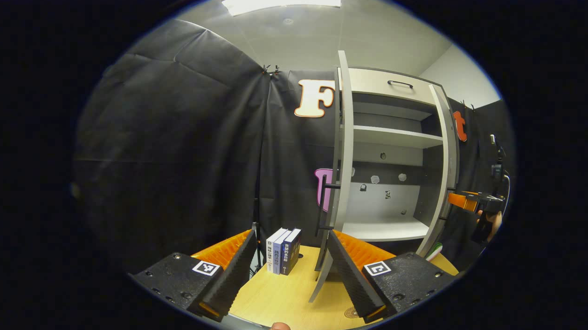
Input: Please determine how far apart point 315,158 and point 267,270 are.
A: 18.4 cm
B: 36.9 cm
C: 149.1 cm
D: 74.2 cm
Output: D: 74.2 cm
Input: depth from camera for point 265,70
A: 82.3 cm
B: 342.5 cm
C: 698.4 cm
D: 167.9 cm
Output: A: 82.3 cm
Input: Is point 311,93 nearer the camera than point 187,131 is?
A: Yes
B: No
Output: B: No
Input: Out of point 315,158 and point 191,235, which is closer in?
A: point 191,235
B: point 315,158
Output: A: point 191,235
